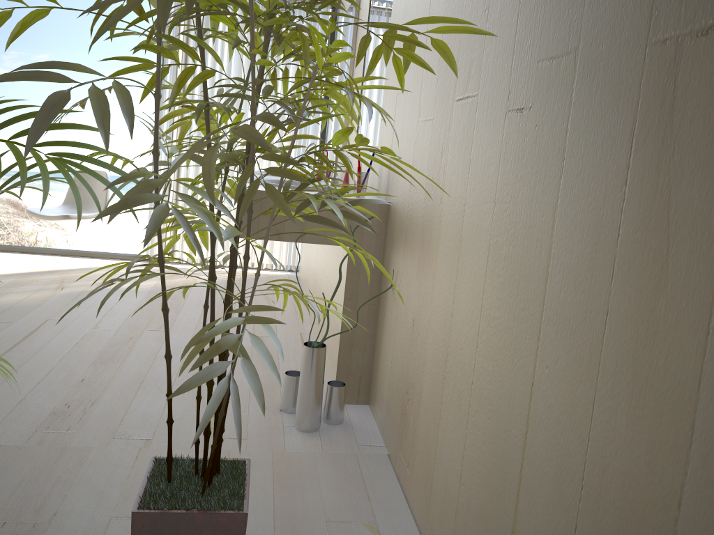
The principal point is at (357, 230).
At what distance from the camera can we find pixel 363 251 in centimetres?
115

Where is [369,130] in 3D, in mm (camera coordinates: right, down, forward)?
(59, -460, 2839)

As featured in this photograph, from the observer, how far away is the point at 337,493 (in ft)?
5.56

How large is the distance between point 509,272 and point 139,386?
1659 mm

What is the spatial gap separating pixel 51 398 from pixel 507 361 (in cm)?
169

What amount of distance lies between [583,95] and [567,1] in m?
0.19

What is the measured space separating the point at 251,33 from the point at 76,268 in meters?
3.76

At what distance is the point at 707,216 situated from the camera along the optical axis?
653 mm

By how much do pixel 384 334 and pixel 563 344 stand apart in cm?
126

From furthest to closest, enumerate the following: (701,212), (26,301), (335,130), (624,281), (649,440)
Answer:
(335,130) → (26,301) → (624,281) → (649,440) → (701,212)

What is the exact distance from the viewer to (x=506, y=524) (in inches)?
42.2

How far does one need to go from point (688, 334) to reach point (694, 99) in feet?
0.85

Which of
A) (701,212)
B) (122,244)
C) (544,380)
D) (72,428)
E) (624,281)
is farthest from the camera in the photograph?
(122,244)

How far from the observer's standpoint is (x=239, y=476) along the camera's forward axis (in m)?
1.24

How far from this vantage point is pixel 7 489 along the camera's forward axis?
5.12 feet

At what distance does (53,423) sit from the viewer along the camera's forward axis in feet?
6.34

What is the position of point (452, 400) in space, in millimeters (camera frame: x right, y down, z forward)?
(217, 388, 1404)

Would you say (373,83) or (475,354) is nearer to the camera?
(475,354)

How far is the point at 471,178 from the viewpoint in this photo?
140 centimetres

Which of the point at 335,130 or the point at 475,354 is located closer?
the point at 475,354

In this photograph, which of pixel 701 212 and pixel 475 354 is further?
pixel 475 354

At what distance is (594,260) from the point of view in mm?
863

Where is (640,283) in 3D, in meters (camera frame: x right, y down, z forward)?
(0.35, 0.06, 0.76)
